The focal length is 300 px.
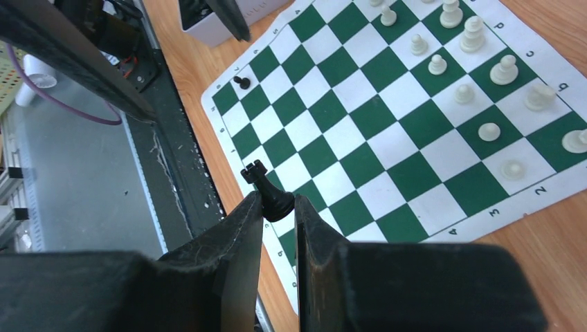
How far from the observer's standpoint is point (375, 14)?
32.2cm

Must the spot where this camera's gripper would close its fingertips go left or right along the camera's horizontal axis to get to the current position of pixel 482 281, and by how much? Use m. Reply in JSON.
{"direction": "right", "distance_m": 0.026}

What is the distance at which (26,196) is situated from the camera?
2.237 feet

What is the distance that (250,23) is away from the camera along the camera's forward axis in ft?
1.34

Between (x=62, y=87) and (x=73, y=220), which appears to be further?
(x=62, y=87)

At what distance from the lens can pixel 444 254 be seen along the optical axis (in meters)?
0.03

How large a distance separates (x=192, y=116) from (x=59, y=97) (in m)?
0.43

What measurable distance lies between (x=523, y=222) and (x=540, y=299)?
0.27m

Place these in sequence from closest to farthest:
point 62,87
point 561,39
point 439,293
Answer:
point 439,293
point 561,39
point 62,87

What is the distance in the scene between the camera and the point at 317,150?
1.116ft

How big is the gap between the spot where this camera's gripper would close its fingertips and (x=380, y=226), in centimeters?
18.2

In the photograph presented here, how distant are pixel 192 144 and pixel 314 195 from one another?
0.699 ft

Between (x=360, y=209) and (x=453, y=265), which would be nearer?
(x=453, y=265)

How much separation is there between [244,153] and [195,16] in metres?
0.21

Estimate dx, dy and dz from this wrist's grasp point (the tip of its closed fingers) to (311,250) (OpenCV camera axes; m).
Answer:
(0.012, 0.005, -0.071)

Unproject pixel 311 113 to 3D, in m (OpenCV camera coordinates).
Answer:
(0.025, -0.059, 0.348)

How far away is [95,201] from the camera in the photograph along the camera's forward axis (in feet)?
1.79

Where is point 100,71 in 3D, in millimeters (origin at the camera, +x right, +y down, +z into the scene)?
(-65, -32, 101)

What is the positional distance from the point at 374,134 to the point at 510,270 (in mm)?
288

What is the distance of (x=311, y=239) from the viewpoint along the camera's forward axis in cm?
8.7

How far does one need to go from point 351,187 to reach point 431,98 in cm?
11.7

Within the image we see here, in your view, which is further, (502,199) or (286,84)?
(286,84)

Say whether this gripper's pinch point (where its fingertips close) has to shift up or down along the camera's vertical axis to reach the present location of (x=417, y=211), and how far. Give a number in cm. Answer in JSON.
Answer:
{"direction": "down", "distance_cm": 2.7}

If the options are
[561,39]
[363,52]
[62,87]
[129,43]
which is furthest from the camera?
[62,87]

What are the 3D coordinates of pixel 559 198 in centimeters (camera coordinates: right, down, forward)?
(21.3, 2.7, 23.3)

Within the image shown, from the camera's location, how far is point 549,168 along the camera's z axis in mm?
239

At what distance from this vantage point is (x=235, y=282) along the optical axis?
8.7 cm
